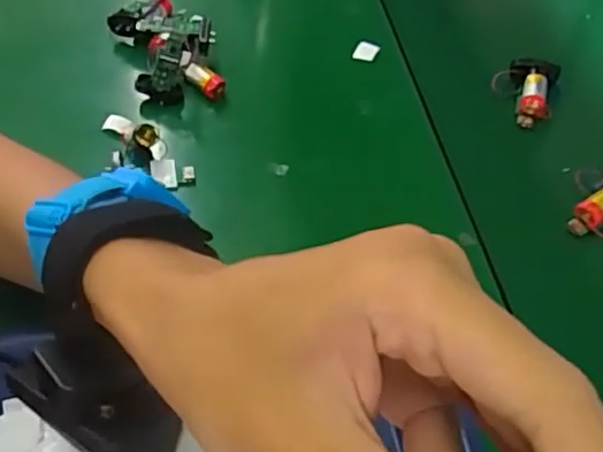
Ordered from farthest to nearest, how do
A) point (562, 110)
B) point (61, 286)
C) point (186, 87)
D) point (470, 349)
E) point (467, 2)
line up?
point (562, 110) > point (467, 2) > point (186, 87) > point (61, 286) > point (470, 349)

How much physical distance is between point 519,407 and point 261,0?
474 mm

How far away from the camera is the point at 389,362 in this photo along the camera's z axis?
6.99 inches

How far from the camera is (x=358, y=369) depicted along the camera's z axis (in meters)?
0.154

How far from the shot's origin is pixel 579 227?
0.417m

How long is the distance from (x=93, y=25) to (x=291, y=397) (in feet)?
1.428

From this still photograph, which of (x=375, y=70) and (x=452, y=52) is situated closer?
(x=375, y=70)

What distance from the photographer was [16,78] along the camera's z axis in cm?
49.2

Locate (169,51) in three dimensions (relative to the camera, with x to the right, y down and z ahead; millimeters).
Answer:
(-88, -116, 436)

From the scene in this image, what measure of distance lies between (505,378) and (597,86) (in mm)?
921

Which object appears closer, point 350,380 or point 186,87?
point 350,380

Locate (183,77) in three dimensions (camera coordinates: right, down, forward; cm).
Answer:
(-8.4, -10.5, 46.6)

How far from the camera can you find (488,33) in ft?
3.064

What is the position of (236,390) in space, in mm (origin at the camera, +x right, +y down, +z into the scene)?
(-15, 38, 156)

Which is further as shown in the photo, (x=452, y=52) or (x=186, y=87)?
(x=452, y=52)

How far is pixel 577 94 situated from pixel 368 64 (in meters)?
0.576

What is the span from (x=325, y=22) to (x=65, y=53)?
0.204 metres

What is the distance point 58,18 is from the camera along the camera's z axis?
524 millimetres

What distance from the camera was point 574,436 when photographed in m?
0.127

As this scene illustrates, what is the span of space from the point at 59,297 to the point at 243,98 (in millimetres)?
311

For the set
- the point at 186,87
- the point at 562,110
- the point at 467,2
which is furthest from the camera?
the point at 562,110

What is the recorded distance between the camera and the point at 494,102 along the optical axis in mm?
996

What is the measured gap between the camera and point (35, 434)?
12.70 inches
